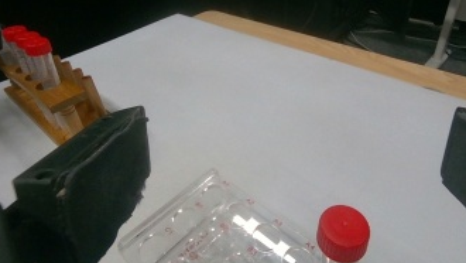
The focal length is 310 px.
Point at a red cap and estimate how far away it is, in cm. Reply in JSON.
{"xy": [343, 228], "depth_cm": 12.5}
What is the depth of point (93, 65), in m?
0.527
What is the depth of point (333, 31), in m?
1.830
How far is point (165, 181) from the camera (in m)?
0.313
